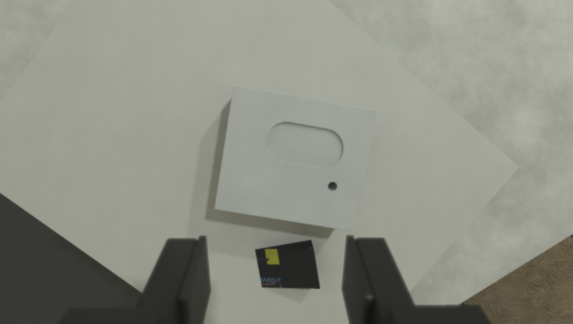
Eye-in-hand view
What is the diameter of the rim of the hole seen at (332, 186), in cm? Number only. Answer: 0.9
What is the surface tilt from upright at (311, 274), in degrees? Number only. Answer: 68
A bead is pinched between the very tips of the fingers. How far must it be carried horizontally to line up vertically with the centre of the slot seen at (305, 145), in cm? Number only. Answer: 3.4
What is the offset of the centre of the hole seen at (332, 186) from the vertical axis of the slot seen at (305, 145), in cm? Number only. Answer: 4.7
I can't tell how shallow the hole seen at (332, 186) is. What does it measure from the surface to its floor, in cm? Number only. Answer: 1.6
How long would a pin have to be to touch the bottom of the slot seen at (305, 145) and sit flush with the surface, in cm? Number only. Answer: 0.3
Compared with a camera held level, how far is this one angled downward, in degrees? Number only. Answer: 82
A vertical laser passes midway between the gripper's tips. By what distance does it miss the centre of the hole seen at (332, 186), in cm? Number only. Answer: 5.9
